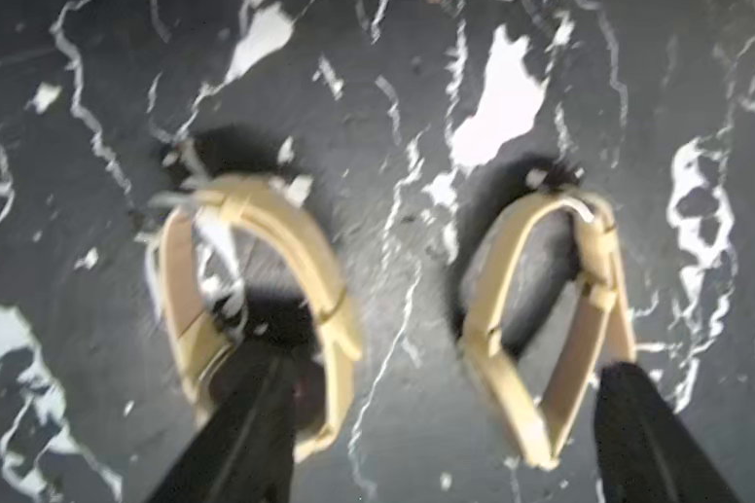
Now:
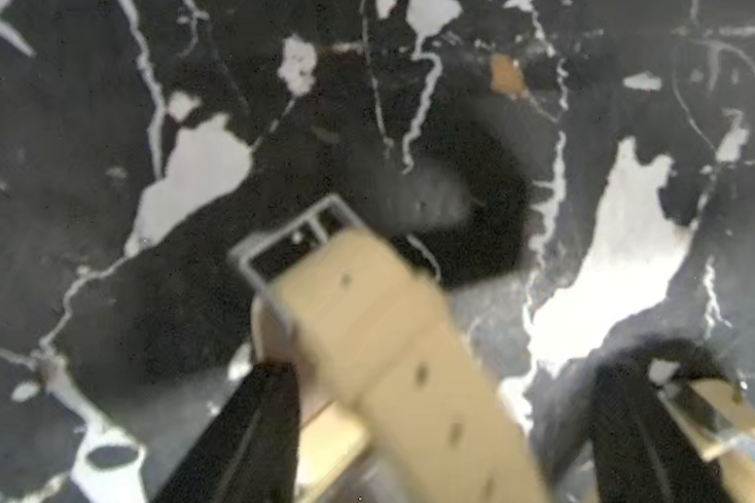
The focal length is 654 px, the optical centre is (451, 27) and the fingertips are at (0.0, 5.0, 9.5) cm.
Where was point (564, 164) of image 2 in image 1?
[464, 41]
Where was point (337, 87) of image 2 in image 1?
out of view
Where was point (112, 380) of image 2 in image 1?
[216, 156]
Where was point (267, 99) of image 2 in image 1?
out of view
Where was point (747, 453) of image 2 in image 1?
[578, 210]
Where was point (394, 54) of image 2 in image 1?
out of view
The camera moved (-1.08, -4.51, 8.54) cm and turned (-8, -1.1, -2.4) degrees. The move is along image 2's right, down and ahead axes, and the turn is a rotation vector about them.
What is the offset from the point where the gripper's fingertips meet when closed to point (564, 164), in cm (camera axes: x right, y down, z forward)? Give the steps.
Match in image 1: (464, 41)
Lens distortion: small
Without the rotation = (464, 41) rotated by (8, 1.1, 2.4) degrees = (478, -50)
Shift in y = -50 - 164 = -214 px
Pixels from centre = -50 - 27 = -77 px
Depth = (focal length · move down - pixels from centre · move ahead) / shift = (654 · (-4.51) - (-77) · 8.54) / (-214) = (-2949.54 - (-657.58)) / (-214) = -2291.96 / (-214) = 10.7 cm
Right of the camera ≈ 1.9 cm
Down from the camera ≈ 2.1 cm
Offset = (right, down, depth) - fingertips = (1.9, 2.1, 10.7) - (0.0, 5.0, 9.5) = (1.9, -2.9, 1.2) cm
Between the fingers? no
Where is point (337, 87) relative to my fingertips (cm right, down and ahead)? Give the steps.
Match in image 1: out of view, so can't triangulate
Estimated depth ≈ 9.7 cm
Right of the camera = (x - centre x) · depth / focal length = (337 - 451) · 9.7 / 654 = -1.7 cm
Down from the camera = (y - centre y) · depth / focal length = (87 - 27) · 9.7 / 654 = 0.9 cm
Offset = (right, down, depth) - fingertips = (-1.7, 0.9, 9.7) - (0.0, 5.0, 9.5) = (-1.7, -4.1, 0.2) cm
Between the fingers? no
